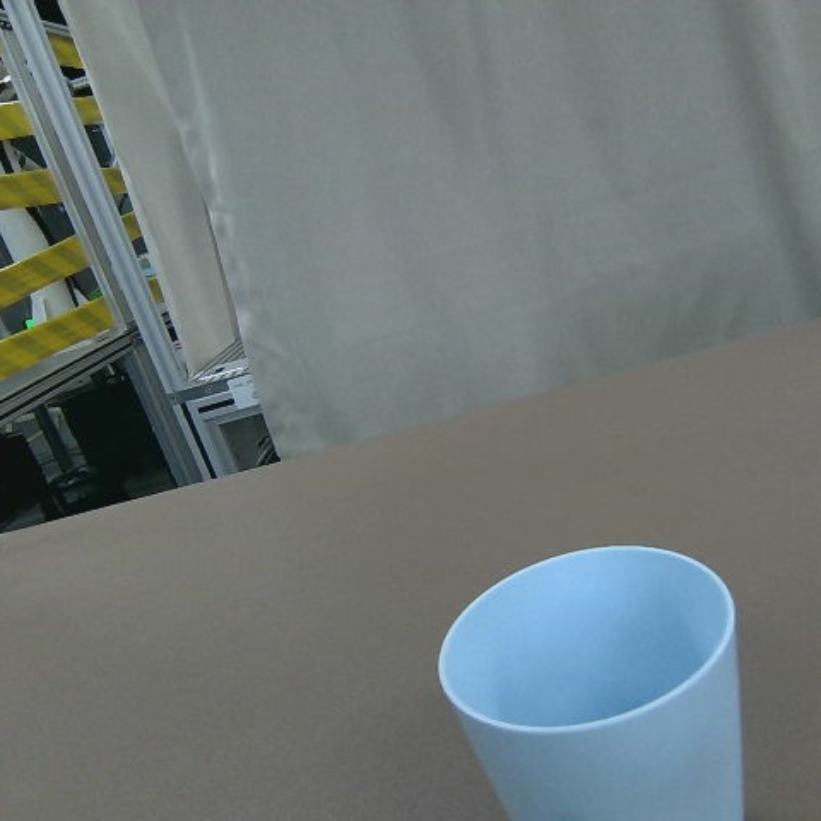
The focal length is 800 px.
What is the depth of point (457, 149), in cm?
116.6
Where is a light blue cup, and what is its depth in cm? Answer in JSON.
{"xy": [590, 667], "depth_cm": 24.4}
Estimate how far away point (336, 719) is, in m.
0.33
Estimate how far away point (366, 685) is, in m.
0.35
